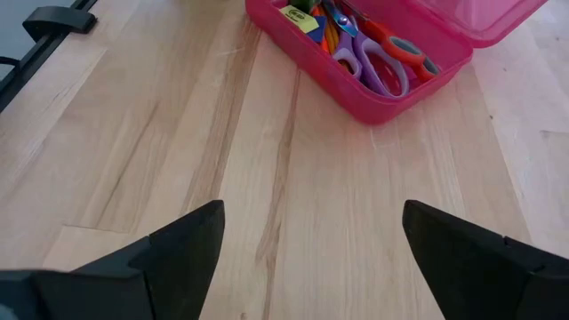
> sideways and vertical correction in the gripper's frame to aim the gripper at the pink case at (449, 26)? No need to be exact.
Right by 15 cm, up by 8 cm.
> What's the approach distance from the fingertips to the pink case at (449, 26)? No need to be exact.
21 cm.
